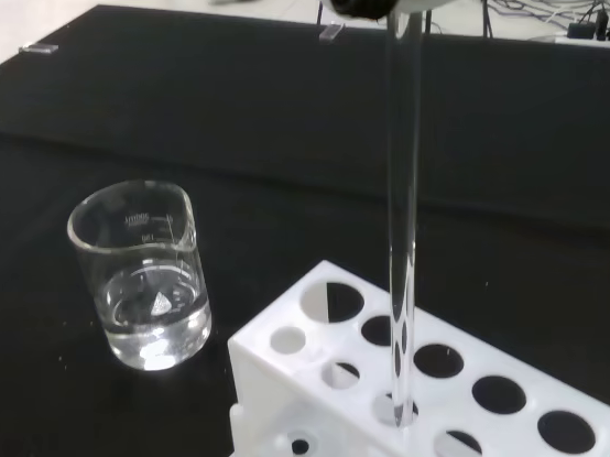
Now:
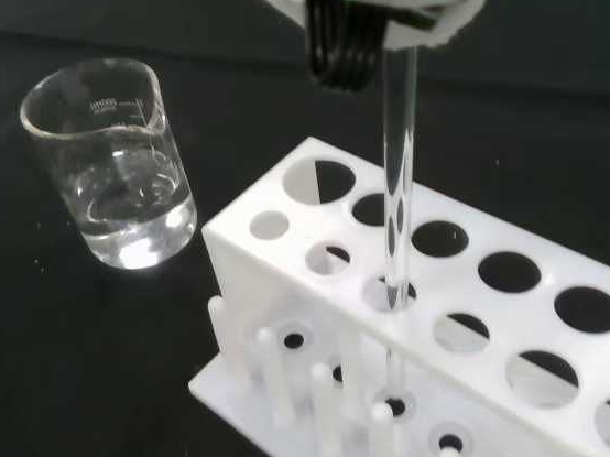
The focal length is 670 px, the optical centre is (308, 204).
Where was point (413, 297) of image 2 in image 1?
[416, 414]
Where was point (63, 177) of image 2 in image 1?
[97, 284]
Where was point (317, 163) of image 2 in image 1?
[329, 285]
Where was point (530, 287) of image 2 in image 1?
[517, 410]
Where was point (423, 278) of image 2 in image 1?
[424, 396]
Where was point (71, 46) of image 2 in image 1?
[99, 154]
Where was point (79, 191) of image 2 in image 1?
[109, 295]
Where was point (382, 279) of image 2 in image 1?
[389, 395]
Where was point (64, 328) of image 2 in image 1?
[85, 425]
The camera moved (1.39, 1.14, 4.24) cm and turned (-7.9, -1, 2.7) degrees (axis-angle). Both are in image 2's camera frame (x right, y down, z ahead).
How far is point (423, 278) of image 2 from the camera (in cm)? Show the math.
Match in image 1: (424, 396)
Lens distortion: small
With the camera's turn undone = (424, 396) rotated by (7.9, 1, -2.7) degrees = (439, 294)
Shift in x = 439 - 423 = 16 px
Pixels from centre = 439 - 308 = 131 px
Depth = (focal length × move right - pixels from centre × move ahead) / shift = (670 × 1.39 - 131 × 4.24) / 16 = (931.3 - 555.44) / 16 = 375.86 / 16 = 23.5 cm
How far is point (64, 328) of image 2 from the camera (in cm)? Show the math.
Match in image 1: (85, 425)
Lens distortion: small
With the camera's turn undone = (85, 425) rotated by (7.9, 1, -2.7) degrees = (114, 335)
Shift in x = 114 - 64 = 50 px
Pixels from centre = 114 - 308 = -194 px
Depth = (focal length × move right - pixels from centre × move ahead) / shift = (670 × 1.39 - (-194) × 4.24) / 50 = (931.3 - (-822.56)) / 50 = 1753.86 / 50 = 35.1 cm
